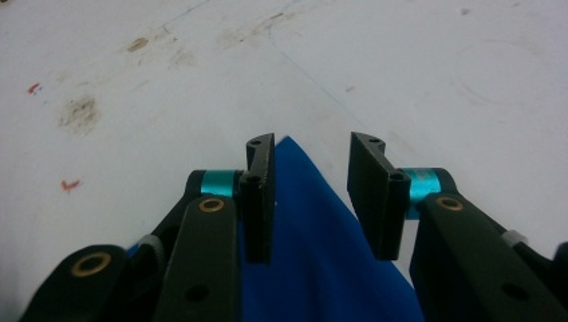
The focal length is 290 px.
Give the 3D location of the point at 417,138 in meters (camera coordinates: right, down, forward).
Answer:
(0.071, -0.011, 0.154)

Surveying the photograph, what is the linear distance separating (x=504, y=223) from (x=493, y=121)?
0.183ft

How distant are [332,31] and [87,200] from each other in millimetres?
184

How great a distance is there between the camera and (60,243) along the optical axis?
15.0 centimetres

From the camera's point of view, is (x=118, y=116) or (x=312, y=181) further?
(x=118, y=116)

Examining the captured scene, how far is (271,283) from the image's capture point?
0.128 m

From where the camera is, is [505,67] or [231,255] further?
[505,67]

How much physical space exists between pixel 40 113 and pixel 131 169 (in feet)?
0.301

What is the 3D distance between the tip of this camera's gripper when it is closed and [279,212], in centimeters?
3.7

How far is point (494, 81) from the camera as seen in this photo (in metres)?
0.165

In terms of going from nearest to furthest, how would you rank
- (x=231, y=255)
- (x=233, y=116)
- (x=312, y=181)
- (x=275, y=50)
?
1. (x=231, y=255)
2. (x=312, y=181)
3. (x=233, y=116)
4. (x=275, y=50)

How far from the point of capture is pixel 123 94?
0.640ft

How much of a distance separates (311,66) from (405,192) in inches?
5.07

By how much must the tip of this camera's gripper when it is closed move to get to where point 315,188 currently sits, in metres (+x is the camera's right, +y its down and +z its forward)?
(0.007, 0.007, 0.034)

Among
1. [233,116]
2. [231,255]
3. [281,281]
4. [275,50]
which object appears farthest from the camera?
[275,50]

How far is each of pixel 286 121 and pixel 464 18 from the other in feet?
0.458

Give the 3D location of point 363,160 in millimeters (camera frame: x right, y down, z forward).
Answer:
(27, 0, 98)

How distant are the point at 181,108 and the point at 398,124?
0.427 feet

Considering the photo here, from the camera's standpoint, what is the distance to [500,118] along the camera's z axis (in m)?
0.153

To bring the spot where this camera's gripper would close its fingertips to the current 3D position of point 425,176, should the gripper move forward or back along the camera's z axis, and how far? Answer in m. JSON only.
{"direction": "back", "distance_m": 0.030}

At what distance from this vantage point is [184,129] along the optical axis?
0.574 feet

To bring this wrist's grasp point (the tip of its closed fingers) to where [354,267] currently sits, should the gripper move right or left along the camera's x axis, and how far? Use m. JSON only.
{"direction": "right", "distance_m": 0.022}

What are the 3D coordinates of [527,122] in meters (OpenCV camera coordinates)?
(0.127, -0.020, 0.150)

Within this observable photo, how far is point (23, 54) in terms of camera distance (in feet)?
0.751

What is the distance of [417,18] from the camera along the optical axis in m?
0.196

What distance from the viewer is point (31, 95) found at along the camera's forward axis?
205 mm

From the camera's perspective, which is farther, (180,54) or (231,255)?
(180,54)
